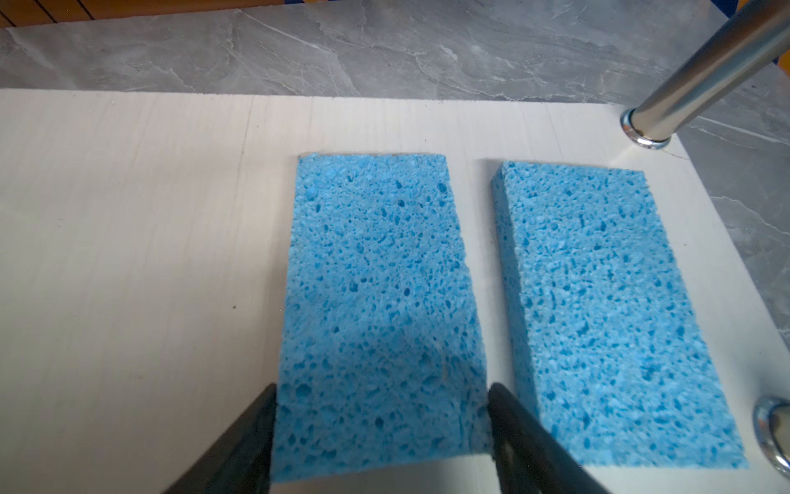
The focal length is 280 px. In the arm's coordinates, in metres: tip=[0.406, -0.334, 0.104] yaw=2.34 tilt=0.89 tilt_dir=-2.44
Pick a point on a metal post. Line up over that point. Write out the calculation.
Metal post: pixel (705, 72)
Going straight down, the gripper lands at: (383, 402)
Offset right in the picture ≈ 0.163 m
Offset up in the picture ≈ 0.137 m
Picture right, in the arm's axes = (cos(yaw), sin(yaw)) = (cos(2.34), sin(2.34)) = (-0.696, 0.718)
Picture up, in the arm's axes = (-sin(yaw), cos(yaw)) = (-0.718, -0.696)
Move = offset right × picture right + offset up × picture up = 0.163 × (-0.696, 0.718) + 0.137 × (-0.718, -0.696) = (-0.212, 0.022) m
Goal = tip + move = (0.406, -0.334) + (-0.212, 0.022) = (0.194, -0.312) m
Distance to move = √((-0.212)² + 0.022²) = 0.213 m
Lined up before the move (within 0.02 m)? 0.213 ≥ 0.02, so no
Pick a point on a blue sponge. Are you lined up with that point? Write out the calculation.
Blue sponge: pixel (380, 277)
Going straight down, the gripper lands at: (383, 402)
Offset right in the picture ≈ 0.000 m
Offset up in the picture ≈ 0.042 m
Picture right, in the arm's axes = (cos(yaw), sin(yaw)) = (cos(2.34), sin(2.34)) = (-0.696, 0.718)
Picture up, in the arm's axes = (-sin(yaw), cos(yaw)) = (-0.718, -0.696)
Move = offset right × picture right + offset up × picture up = 0.000 × (-0.696, 0.718) + 0.042 × (-0.718, -0.696) = (-0.030, -0.029) m
Goal = tip + move = (0.406, -0.334) + (-0.030, -0.029) = (0.376, -0.363) m
Distance to move = √((-0.030)² + (-0.029)²) = 0.042 m
Lined up (within 0.02 m)? 0.042 ≥ 0.02, so no
